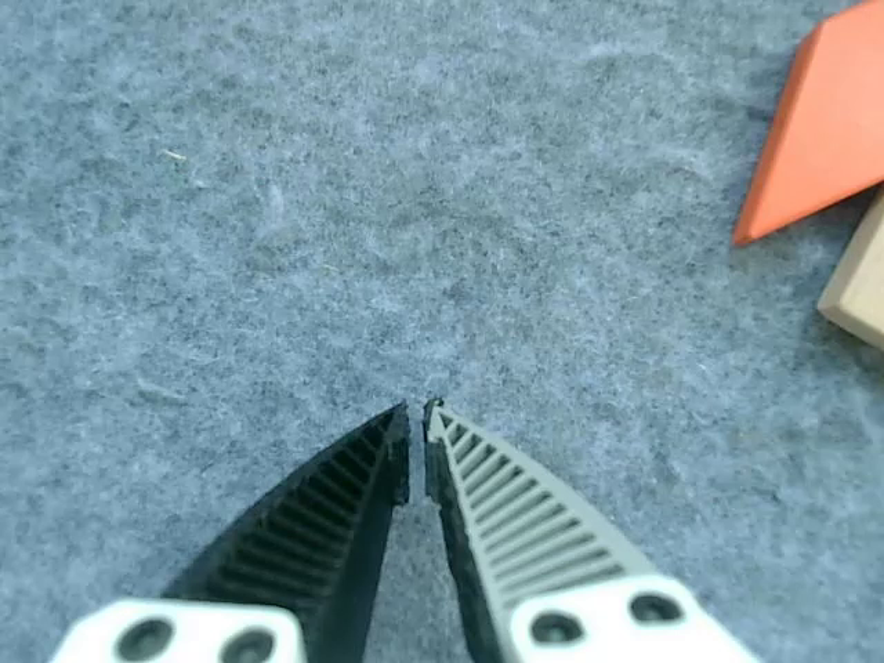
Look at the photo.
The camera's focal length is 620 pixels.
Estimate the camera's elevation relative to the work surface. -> Approximately 5.3 inches.
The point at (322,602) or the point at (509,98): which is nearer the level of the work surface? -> The point at (509,98).
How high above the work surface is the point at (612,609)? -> Approximately 2.3 inches.
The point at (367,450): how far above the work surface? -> Approximately 0.9 inches.
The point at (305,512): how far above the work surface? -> Approximately 1.5 inches.
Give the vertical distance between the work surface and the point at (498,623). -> Approximately 2.3 inches.
